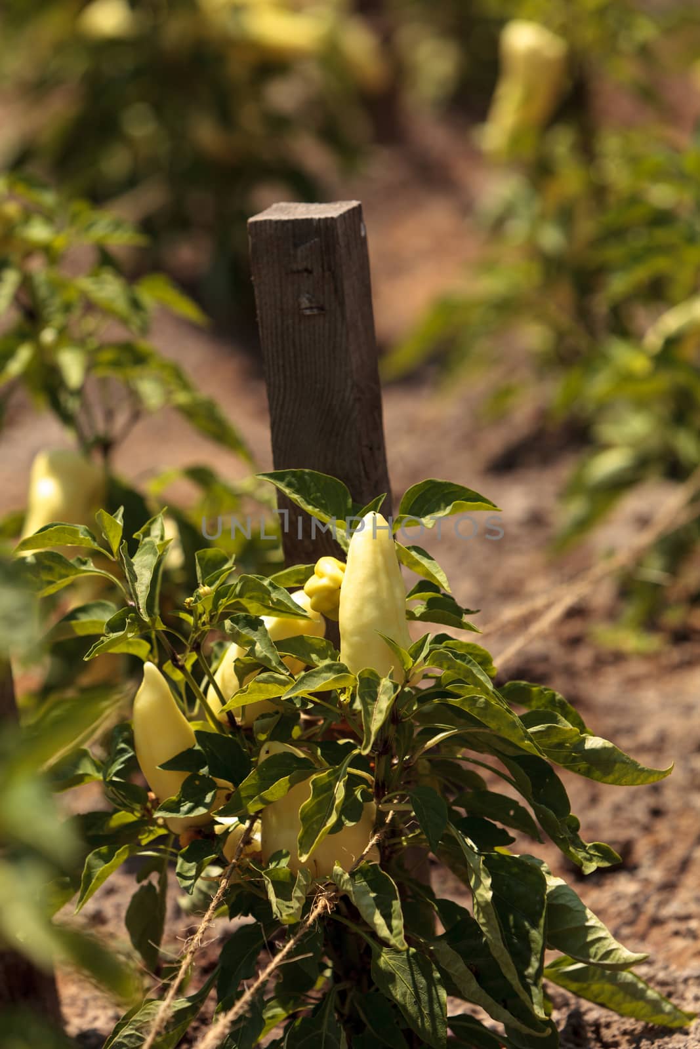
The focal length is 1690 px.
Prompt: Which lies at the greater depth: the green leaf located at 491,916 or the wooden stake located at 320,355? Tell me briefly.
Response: It's the wooden stake.

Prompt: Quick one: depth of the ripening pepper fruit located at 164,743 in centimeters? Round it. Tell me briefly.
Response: Approximately 79 centimetres.

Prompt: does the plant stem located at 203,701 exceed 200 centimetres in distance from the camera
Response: Nope.

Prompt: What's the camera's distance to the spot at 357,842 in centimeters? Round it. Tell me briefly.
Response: Looks like 78 centimetres.

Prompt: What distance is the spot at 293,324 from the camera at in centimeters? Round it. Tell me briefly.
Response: Approximately 85 centimetres.

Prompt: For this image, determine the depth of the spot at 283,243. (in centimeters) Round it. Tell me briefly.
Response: Approximately 84 centimetres.

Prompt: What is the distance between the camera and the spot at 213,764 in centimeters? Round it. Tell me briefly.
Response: Depth: 78 centimetres.

